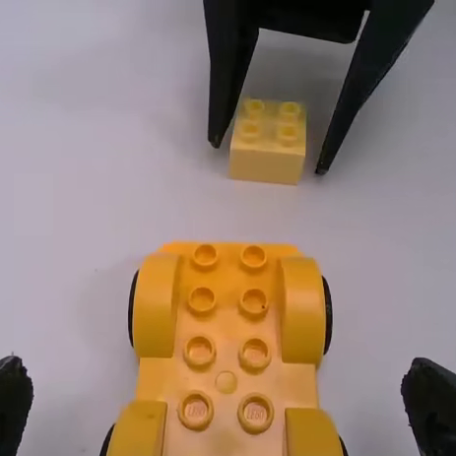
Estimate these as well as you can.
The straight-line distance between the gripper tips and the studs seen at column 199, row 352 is 19 millimetres.
